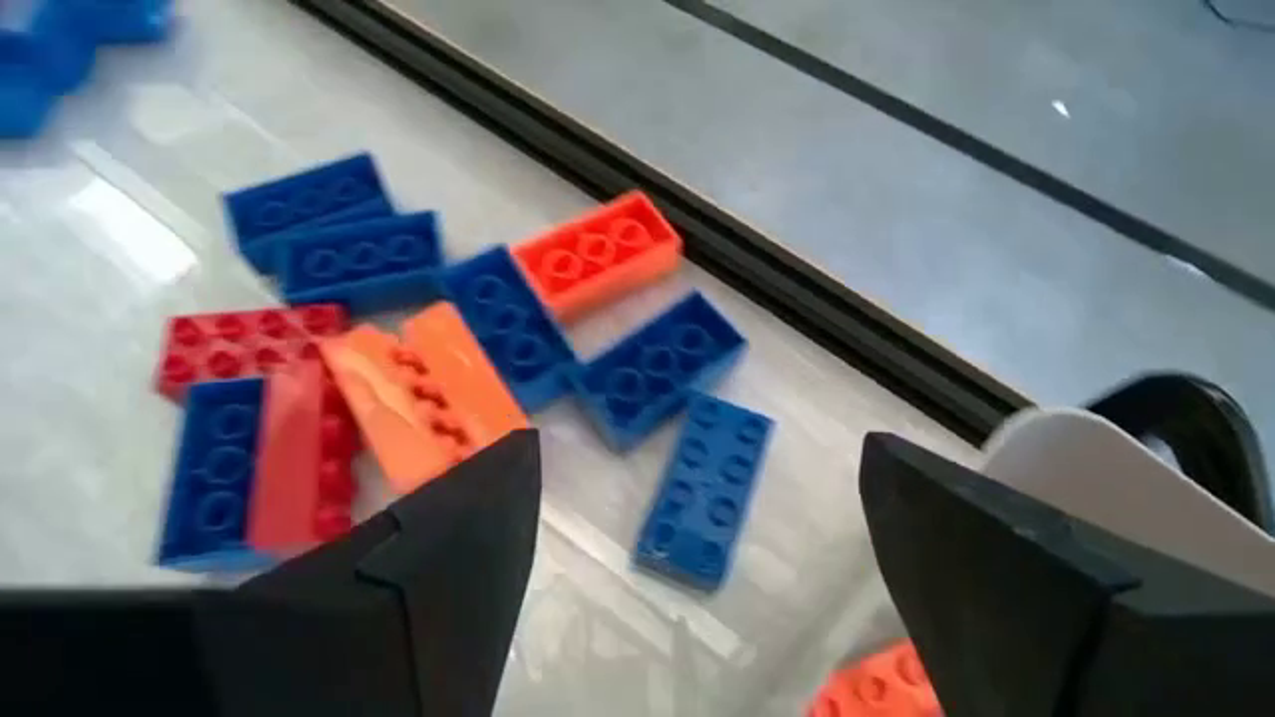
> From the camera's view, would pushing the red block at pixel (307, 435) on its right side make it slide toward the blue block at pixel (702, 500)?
no
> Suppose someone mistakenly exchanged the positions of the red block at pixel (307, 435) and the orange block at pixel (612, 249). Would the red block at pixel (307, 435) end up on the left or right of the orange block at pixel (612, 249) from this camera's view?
right
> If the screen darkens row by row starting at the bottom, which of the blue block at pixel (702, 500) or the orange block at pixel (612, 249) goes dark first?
the blue block
